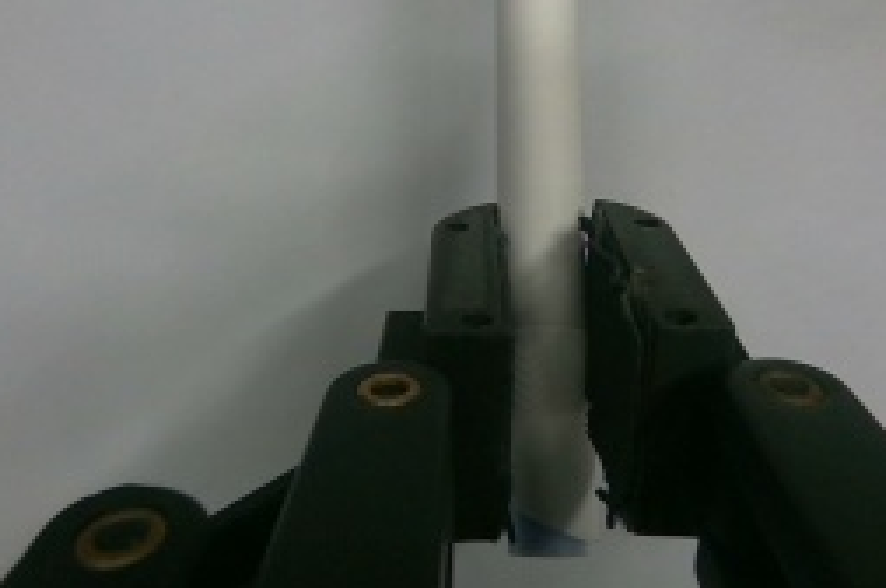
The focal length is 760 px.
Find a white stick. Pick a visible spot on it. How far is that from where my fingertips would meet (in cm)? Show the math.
Where the fingertips would meet: pixel (537, 296), depth ≈ 11.4 cm
White stick: pixel (537, 54), depth ≈ 9.5 cm
Ahead = object depth - fingertip depth = 9.5 - 11.4 = -1.9 cm
Right of the fingertips ≈ -0.1 cm
Down from the fingertips ≈ -3.1 cm
Distance = √(ahead² + right² + down²) = √((-1.9)² + (-0.1)² + (-3.1)²) = 3.6 cm
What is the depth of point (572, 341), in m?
0.088
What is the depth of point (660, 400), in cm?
7.4
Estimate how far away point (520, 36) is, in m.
0.097
